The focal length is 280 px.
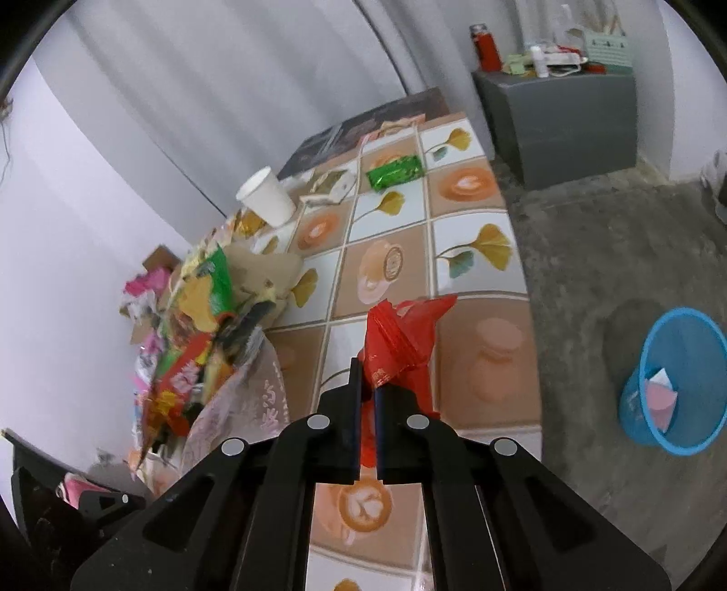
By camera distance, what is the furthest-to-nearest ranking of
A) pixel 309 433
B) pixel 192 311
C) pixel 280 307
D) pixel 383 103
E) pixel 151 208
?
pixel 151 208 > pixel 383 103 > pixel 280 307 > pixel 192 311 > pixel 309 433

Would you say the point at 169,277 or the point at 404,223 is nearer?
the point at 404,223

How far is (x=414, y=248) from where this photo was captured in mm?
256

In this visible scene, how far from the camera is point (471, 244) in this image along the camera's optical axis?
0.747 ft

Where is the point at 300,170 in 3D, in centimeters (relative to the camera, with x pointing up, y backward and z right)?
(36.8, -71.5, -20.2)

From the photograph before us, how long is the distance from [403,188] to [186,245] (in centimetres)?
142.6

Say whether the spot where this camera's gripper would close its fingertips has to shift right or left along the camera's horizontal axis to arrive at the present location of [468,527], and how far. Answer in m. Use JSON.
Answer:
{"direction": "right", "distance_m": 0.019}

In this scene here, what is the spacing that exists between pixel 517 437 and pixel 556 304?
23.66 inches

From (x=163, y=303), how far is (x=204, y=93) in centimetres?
96.9

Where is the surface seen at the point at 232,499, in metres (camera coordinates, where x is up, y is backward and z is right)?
(-0.049, -0.049, -0.034)

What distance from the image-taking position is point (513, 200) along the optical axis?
0.83m

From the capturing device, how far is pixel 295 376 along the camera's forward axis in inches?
9.34

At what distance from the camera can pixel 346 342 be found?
23.2cm

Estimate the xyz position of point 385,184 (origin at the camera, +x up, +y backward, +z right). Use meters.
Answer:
(0.144, -0.329, 0.016)

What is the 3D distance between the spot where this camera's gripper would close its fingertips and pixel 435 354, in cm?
7.4

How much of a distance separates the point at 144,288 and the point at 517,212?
63.78 inches

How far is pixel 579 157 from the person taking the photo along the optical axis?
68.6 centimetres

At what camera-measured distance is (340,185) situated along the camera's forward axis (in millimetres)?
364

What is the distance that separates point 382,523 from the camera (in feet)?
0.44

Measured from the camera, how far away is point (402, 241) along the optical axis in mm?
269

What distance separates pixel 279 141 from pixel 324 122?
237mm

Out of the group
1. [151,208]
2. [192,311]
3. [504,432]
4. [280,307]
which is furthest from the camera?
[151,208]

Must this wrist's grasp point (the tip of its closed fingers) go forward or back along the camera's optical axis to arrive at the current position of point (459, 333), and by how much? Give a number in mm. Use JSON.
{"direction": "forward", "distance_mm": 60}

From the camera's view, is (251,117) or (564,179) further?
(251,117)

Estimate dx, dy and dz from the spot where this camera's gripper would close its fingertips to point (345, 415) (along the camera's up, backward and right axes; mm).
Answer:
(-1, 44, -10)

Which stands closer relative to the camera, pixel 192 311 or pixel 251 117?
pixel 192 311

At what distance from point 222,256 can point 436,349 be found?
253mm
